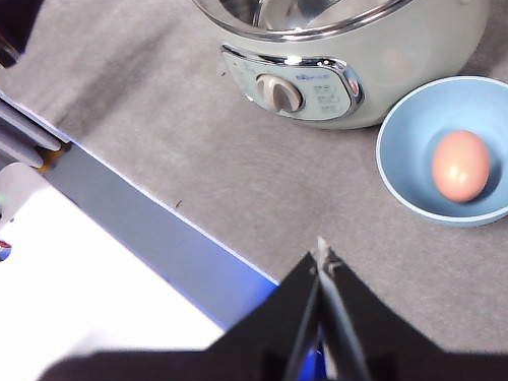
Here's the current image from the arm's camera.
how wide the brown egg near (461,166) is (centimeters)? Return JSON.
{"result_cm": 4.2}
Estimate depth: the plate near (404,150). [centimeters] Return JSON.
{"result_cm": 37.0}
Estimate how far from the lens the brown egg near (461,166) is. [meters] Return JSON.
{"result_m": 0.340}
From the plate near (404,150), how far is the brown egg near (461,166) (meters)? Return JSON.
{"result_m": 0.049}
